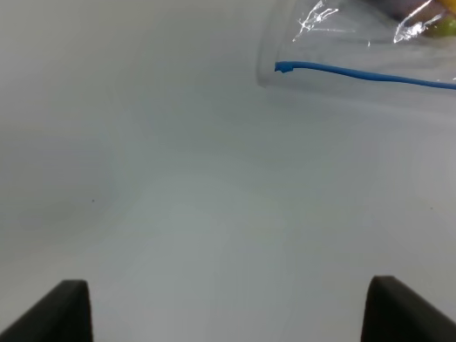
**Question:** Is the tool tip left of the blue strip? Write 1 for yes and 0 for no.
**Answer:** 1

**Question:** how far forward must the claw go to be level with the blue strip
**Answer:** 17.0 in.

